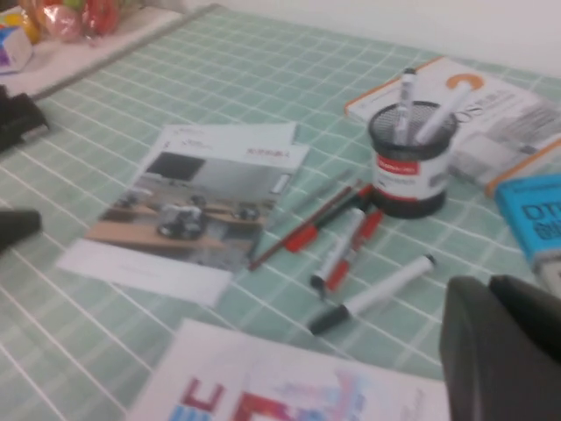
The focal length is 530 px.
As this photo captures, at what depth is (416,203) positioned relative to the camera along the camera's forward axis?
0.569 metres

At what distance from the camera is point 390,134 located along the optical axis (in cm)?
55.1

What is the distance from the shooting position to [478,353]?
0.079 meters

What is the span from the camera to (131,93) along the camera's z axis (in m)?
0.922

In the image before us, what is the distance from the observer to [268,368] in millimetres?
453

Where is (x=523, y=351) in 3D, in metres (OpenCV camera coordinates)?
(0.036, 0.019, 0.076)

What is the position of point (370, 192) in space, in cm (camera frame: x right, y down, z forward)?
(11.1, -2.8, 60.8)

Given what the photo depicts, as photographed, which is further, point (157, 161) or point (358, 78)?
point (358, 78)

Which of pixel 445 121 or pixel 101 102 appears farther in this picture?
pixel 101 102

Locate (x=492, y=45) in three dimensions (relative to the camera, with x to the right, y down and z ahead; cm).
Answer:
(32.5, -25.5, 79.4)

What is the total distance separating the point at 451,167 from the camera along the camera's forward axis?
2.043 feet

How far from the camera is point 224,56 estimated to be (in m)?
0.984

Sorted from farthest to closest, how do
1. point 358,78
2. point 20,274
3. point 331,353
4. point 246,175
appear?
point 358,78
point 246,175
point 20,274
point 331,353

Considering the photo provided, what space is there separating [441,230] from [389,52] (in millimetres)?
437

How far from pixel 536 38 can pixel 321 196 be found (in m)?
0.397

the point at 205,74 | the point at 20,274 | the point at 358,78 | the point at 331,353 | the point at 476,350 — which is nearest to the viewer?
the point at 476,350

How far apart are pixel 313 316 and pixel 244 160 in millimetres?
282

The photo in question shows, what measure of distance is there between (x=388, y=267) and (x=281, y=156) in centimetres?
24.2

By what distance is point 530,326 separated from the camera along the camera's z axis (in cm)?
8.7

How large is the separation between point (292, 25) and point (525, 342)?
3.413 ft

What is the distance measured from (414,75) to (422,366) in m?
0.269

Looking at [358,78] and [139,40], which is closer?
[358,78]

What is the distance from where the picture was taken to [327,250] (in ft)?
1.848
